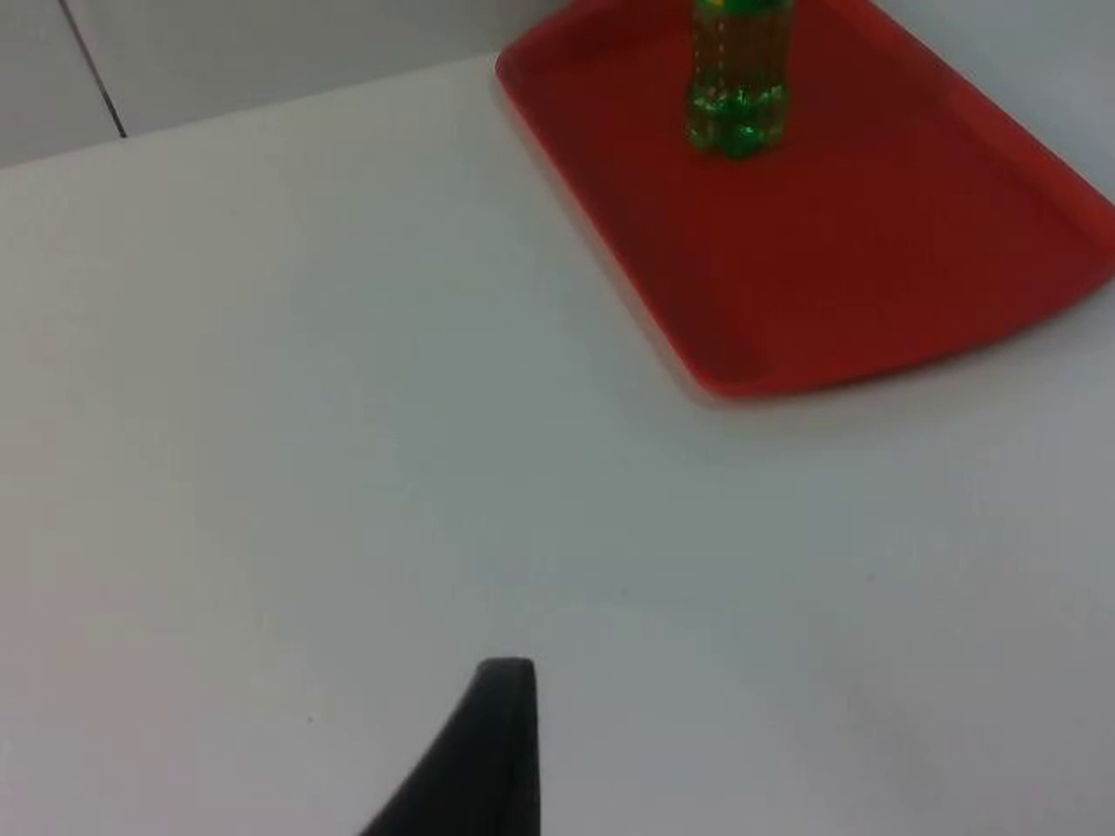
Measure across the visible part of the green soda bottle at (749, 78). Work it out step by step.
Physical size ≈ 5.4 cm
Endpoints: (694, 76), (787, 80)
Size in the image = √((787 − 694)² + (80 − 76)²) = 93 px
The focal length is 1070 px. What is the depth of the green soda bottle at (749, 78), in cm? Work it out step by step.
Depth = focal length × physical size ÷ size in the image = 1070 × 5.4 ÷ 93 = 62.1 cm
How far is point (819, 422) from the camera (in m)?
0.516
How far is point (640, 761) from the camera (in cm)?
41.3
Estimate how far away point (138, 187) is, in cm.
67.4
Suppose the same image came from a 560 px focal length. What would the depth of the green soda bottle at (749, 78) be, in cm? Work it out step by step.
Depth = focal length × physical size ÷ size in the image = 560 × 5.4 ÷ 93 = 32.5 cm
